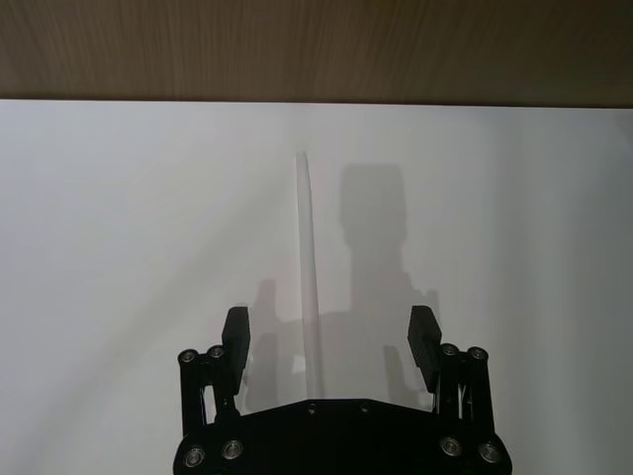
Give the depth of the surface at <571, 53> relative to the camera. The surface at <571, 53> sits about 41.9cm away.
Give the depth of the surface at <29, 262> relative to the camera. The surface at <29, 262> sits about 22.9cm away.
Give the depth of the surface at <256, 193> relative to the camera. The surface at <256, 193> sits about 28.5cm away.
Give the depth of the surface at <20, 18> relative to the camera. The surface at <20, 18> sits about 26.5cm away.
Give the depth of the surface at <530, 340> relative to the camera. The surface at <530, 340> sits about 24.2cm away.
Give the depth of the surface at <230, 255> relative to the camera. The surface at <230, 255> sits about 25.2cm away.
